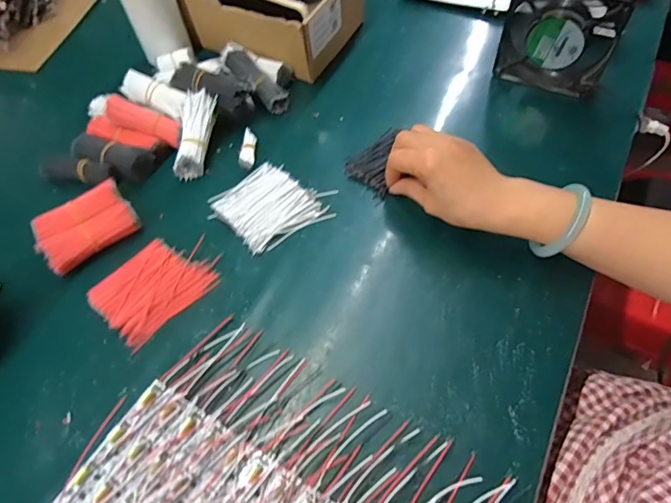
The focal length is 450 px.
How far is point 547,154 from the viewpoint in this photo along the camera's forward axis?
0.590 metres

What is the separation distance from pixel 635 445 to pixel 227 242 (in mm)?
393

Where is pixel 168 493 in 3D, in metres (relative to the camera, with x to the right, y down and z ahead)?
(-0.124, 0.179, 0.334)

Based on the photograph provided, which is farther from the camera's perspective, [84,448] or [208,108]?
[208,108]

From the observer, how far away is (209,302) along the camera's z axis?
43.1cm

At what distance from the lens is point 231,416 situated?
14.43 inches

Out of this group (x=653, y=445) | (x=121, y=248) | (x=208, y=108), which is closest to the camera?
(x=653, y=445)

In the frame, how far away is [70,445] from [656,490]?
0.426 m

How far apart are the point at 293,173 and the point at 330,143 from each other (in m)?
0.066

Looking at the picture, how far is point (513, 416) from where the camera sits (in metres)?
0.354

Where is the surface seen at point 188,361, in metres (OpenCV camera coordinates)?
(-0.129, 0.097, 0.397)

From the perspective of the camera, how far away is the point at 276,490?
1.094 ft

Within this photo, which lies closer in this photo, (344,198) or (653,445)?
(653,445)

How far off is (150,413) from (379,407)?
0.187m

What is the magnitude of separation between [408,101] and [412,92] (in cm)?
1.7

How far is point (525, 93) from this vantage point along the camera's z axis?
56.9cm

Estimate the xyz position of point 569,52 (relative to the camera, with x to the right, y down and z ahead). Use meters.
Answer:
(0.265, -0.225, 0.511)

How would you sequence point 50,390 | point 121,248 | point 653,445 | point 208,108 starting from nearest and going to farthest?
point 653,445, point 50,390, point 121,248, point 208,108

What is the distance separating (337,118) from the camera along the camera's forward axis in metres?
0.562

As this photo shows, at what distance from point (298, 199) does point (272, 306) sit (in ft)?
0.416

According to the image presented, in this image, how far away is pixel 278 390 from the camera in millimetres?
379

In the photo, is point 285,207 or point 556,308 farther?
point 285,207

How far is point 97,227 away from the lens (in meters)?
0.455
